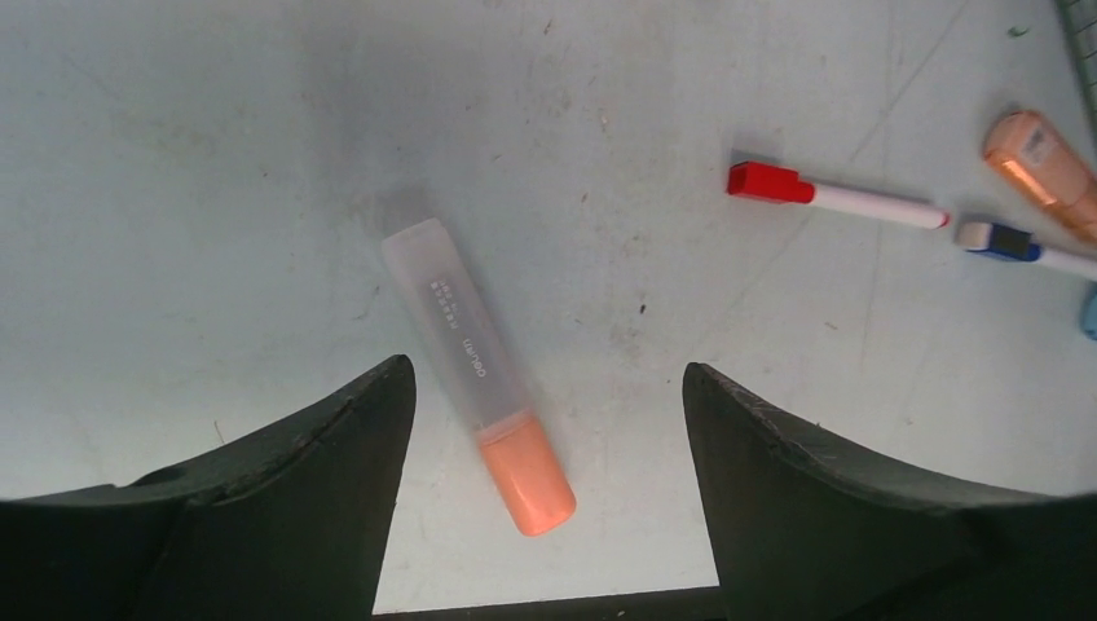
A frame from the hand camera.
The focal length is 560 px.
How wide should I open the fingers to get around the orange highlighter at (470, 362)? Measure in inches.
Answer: That'd be about 0.9 in.
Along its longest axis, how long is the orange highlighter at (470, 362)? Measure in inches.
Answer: It's 4.6 in long.
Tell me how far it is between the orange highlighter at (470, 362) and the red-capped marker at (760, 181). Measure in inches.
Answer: Roughly 5.1 in.
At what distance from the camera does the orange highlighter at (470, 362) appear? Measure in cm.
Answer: That's 19.0 cm.
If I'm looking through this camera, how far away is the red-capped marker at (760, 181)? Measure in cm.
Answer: Around 21.3 cm.
